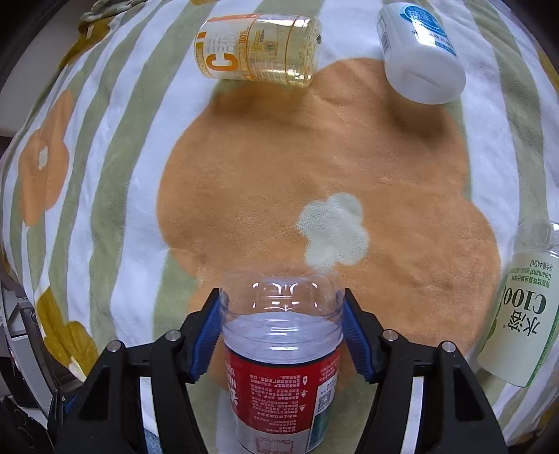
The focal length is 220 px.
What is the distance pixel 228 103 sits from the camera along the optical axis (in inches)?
5.43

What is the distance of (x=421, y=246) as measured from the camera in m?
0.107

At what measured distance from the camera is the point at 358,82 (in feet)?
0.377

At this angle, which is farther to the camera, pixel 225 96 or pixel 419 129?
pixel 225 96

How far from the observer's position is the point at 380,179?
0.114m

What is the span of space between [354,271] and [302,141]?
8.5cm

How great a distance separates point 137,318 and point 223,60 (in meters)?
0.218

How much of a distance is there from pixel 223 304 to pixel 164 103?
0.187 meters

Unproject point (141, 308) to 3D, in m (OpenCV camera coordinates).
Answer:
(-0.122, 0.062, 0.154)

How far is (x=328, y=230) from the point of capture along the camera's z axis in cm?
12.2

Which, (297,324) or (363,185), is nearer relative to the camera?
(297,324)

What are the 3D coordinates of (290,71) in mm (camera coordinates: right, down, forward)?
(6, -107, 107)

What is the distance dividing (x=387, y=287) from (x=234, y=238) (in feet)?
0.323

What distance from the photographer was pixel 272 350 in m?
0.083

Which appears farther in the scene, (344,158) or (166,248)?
(166,248)

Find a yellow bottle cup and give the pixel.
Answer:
[258,48]

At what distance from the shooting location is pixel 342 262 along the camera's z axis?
120 millimetres

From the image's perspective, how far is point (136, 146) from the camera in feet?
0.522
